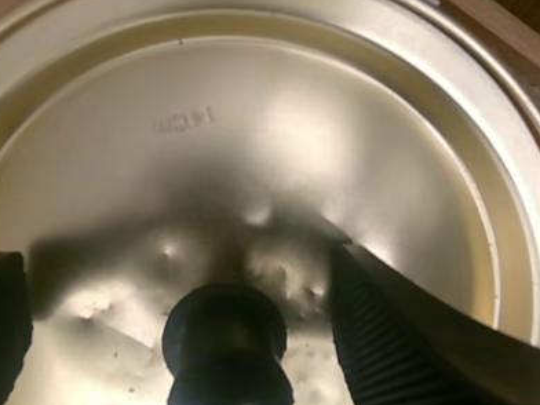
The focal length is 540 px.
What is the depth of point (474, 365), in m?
0.07
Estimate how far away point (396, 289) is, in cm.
10.0
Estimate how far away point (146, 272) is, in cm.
13.5
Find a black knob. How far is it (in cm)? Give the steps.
Pixel: (223, 368)
Edge pixels: (172, 375), (281, 364)
Span in the image = √((281 − 172)² + (375 − 364)²) = 110 px
Physical span ≈ 2.2 cm
Depth = focal length × physical span / span in the image = 540 × 2.2 / 110 = 10.8 cm
